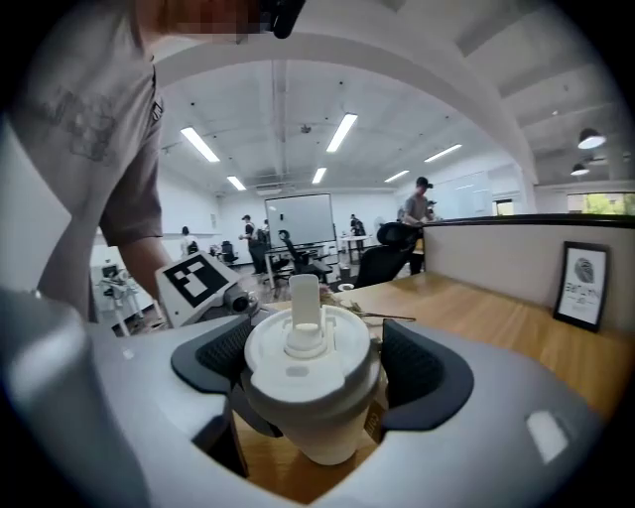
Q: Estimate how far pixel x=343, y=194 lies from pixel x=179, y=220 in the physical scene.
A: 571.0 centimetres
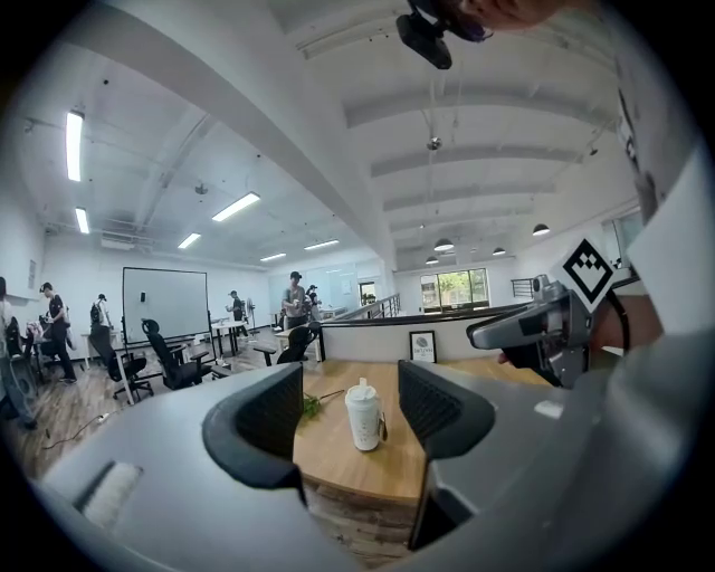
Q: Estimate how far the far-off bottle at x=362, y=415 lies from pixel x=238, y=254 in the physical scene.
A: 699.1 centimetres
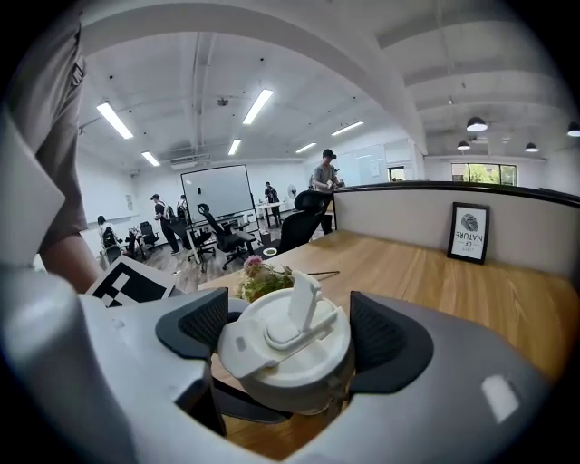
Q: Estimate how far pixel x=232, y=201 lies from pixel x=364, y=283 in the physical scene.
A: 259.8 centimetres
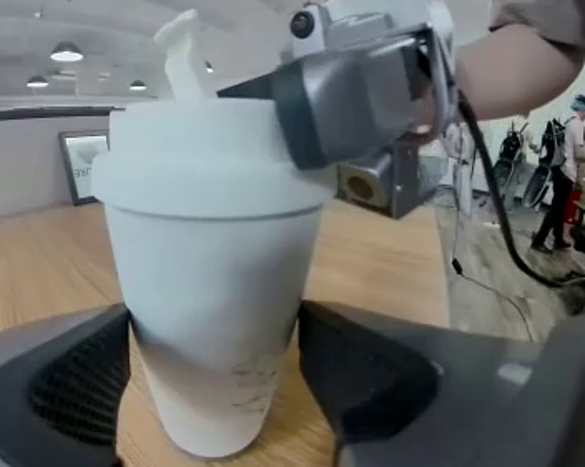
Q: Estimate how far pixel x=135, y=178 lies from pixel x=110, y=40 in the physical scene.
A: 718.1 centimetres
